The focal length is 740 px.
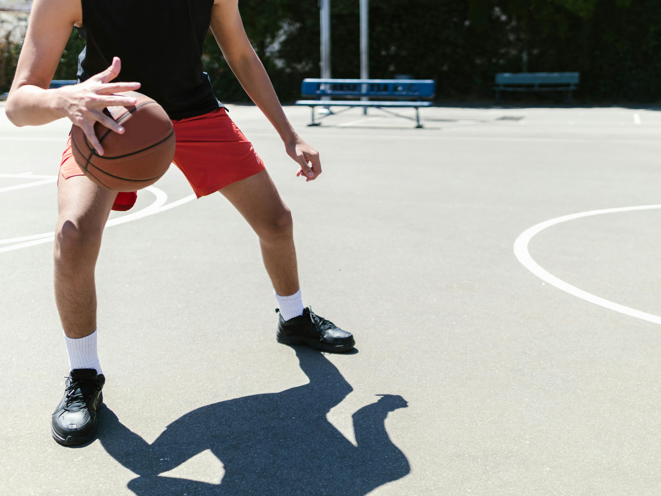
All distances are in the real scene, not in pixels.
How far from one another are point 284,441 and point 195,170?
1224 millimetres

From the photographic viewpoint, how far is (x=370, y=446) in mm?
2662

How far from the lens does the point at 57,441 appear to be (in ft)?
8.80

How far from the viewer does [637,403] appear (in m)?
2.99

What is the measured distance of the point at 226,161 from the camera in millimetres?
3194

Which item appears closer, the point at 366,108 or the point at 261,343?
the point at 261,343

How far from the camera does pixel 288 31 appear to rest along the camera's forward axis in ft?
93.3

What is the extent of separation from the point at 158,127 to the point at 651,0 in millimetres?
25985

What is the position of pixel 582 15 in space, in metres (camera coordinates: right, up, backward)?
(8.35, 7.70, -24.41)

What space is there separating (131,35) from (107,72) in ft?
2.17

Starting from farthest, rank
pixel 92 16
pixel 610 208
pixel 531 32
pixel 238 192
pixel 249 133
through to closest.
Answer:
pixel 531 32, pixel 249 133, pixel 610 208, pixel 238 192, pixel 92 16

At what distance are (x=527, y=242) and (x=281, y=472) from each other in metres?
3.71

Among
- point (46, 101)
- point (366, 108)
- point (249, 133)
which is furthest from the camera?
point (366, 108)

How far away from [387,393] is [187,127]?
1401 mm

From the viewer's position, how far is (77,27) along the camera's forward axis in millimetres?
2806

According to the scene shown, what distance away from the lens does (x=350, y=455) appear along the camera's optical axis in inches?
102

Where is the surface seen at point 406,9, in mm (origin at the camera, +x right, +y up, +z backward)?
(2846, 8889, -27633)

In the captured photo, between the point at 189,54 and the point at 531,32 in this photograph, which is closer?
the point at 189,54

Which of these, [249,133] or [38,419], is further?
[249,133]

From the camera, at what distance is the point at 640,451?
102 inches

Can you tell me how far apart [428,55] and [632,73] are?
7237 mm

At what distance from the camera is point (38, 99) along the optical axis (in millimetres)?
2350

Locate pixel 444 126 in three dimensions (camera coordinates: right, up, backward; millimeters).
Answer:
(2574, 2730, -16605)
